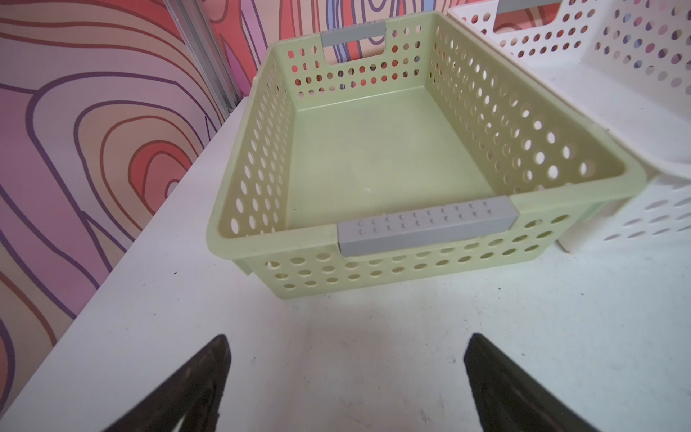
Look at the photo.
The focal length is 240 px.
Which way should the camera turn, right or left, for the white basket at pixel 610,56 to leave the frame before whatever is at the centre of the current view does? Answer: Left
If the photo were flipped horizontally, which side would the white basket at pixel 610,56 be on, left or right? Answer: Left
